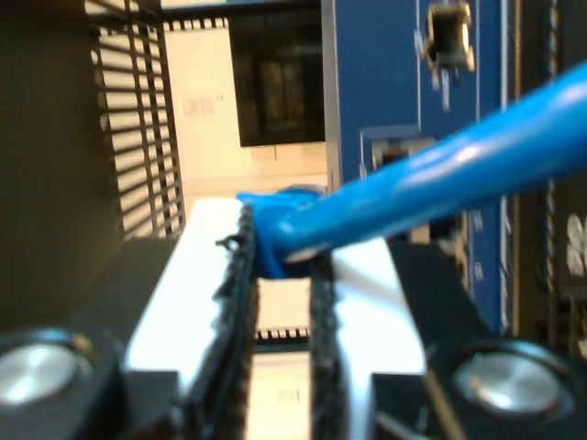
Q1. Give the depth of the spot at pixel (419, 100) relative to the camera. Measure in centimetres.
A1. Approx. 16.2cm

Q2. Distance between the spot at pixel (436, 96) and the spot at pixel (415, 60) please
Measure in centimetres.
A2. Approx. 1.2cm

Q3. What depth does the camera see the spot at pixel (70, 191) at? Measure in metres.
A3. Approx. 0.342m

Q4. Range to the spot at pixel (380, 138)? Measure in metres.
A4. Approx. 0.164m

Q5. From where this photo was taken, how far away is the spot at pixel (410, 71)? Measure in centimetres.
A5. Approx. 16.1cm

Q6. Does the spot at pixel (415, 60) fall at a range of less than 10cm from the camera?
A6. No

